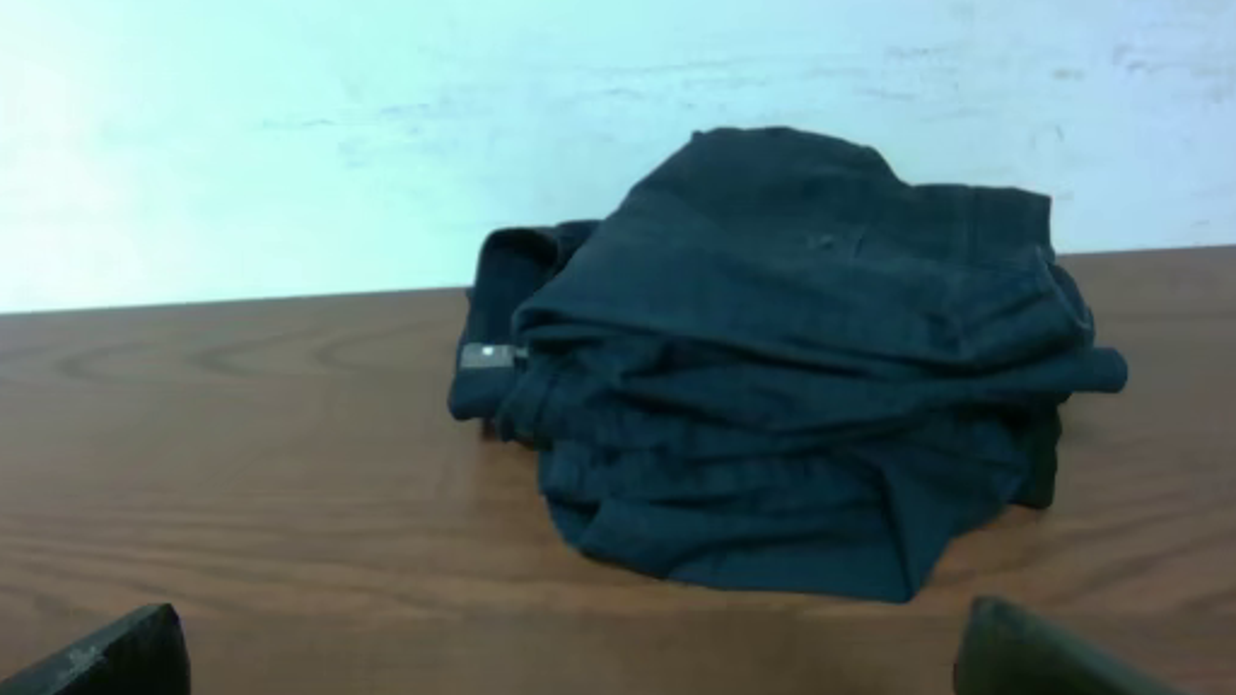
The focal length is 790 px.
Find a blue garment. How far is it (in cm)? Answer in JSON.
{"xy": [783, 363], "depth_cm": 35.3}
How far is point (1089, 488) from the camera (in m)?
0.36
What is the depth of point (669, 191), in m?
0.51
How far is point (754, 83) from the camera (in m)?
0.54
